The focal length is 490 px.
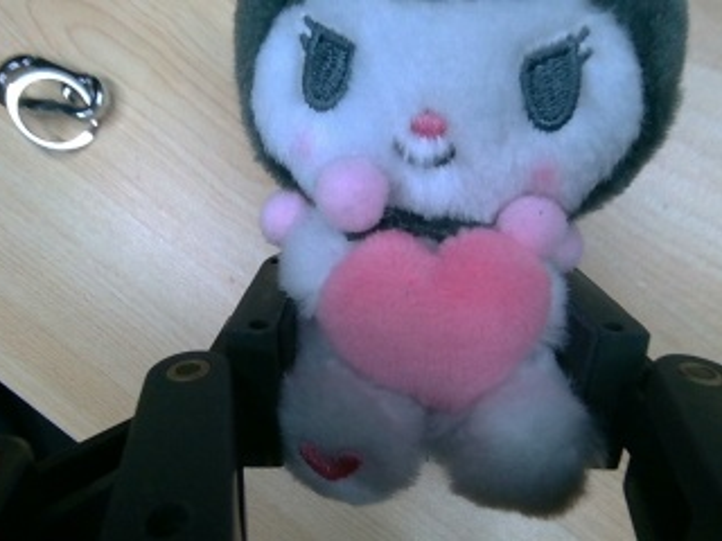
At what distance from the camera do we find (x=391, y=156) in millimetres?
70

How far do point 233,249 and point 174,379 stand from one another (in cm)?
12.7

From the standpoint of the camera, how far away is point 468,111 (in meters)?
0.07

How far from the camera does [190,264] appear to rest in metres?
0.19

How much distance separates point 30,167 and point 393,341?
19.9cm

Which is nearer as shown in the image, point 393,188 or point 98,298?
point 393,188

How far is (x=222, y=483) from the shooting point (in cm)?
5.0

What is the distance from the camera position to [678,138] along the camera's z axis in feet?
0.55

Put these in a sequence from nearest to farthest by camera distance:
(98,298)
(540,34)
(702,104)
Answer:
(540,34)
(702,104)
(98,298)

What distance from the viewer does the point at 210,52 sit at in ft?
0.62

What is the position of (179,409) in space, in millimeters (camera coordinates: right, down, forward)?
(-23, 18, 62)

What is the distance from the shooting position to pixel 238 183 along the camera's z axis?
18.9cm

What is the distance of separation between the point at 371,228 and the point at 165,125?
0.15m

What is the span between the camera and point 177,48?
0.19m

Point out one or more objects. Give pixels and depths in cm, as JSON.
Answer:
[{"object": "toy", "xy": [438, 226], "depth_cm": 7.4}]

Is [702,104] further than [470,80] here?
Yes

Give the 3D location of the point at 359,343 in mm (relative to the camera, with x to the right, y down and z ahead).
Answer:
(0, 11, 71)

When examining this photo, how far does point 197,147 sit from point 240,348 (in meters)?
0.14
